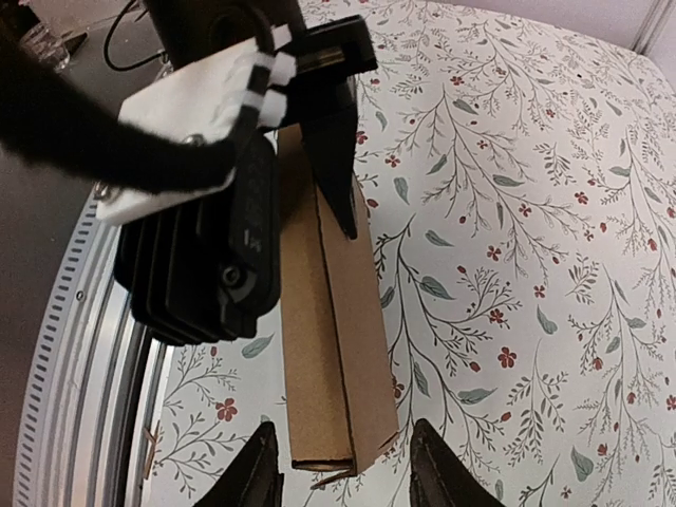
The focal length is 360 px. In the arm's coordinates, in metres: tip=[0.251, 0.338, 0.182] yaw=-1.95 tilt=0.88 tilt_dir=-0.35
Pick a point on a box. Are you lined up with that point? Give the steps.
Box: at (343, 425)
Going straight down, the gripper lands at: (347, 431)
Offset right in the image ~ -0.001 m
Offset up in the image ~ 0.003 m
Image right, in the arm's axes = (cos(yaw), sin(yaw)) = (cos(-1.95), sin(-1.95)) = (-0.370, -0.929)
Image up, in the arm's axes = (-sin(yaw), cos(yaw)) = (0.929, -0.370)
Move = offset right * image right + offset up * image up = -0.001 * (-0.370, -0.929) + 0.003 * (0.929, -0.370) = (0.003, 0.000) m
Goal = tip + move = (0.251, 0.338) + (0.003, 0.000) = (0.254, 0.338) m
Length of the move = sqrt(0.003**2 + 0.000**2) = 0.003 m
Lined up (within 0.02 m)? 0.003 < 0.02, so yes
